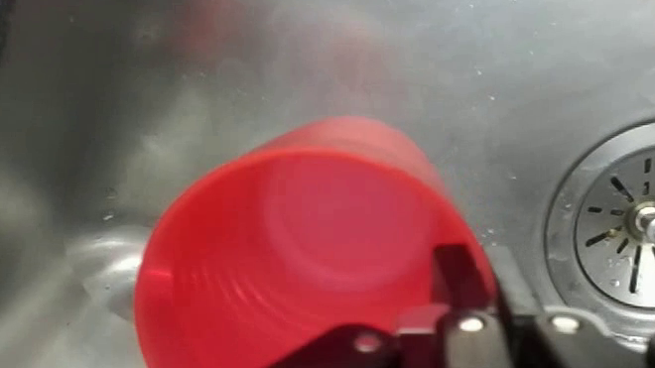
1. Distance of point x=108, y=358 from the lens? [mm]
310
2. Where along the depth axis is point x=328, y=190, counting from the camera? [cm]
22.5
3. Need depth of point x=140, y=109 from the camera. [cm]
34.7
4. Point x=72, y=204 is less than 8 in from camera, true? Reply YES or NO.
NO
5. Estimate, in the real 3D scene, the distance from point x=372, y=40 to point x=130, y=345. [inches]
6.8
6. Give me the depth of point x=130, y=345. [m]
0.324
